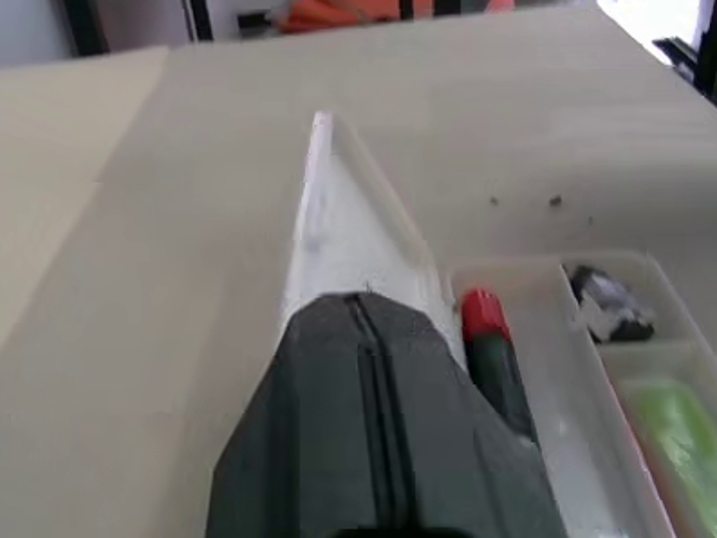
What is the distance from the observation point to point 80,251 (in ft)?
1.23

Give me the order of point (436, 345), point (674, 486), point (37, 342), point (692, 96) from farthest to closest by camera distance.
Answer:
point (692, 96) > point (37, 342) > point (674, 486) > point (436, 345)

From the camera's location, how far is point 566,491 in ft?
0.73

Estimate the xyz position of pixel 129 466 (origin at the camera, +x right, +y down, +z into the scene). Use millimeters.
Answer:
(-83, 72, 251)

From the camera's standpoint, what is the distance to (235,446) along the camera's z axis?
0.07 m

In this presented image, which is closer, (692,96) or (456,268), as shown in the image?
(456,268)

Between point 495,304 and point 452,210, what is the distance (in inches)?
3.77

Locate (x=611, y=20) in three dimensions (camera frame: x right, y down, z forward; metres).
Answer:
(0.213, -0.211, 0.620)

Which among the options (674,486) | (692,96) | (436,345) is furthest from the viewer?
(692,96)

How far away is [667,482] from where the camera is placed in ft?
0.69

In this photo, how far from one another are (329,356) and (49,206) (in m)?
0.40

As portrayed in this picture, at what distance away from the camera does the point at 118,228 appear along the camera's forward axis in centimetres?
39.2

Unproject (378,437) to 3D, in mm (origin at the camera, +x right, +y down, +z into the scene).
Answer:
(2, 15, 65)

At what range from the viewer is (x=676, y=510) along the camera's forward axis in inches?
8.04

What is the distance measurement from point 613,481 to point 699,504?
1.08 inches

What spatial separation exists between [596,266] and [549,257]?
2.0cm

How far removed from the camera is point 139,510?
0.771 feet

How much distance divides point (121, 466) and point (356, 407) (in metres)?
0.21

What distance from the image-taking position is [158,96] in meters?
0.57

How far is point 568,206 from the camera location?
1.201 feet

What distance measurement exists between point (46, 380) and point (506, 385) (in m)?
0.19

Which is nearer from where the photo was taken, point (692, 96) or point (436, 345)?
point (436, 345)
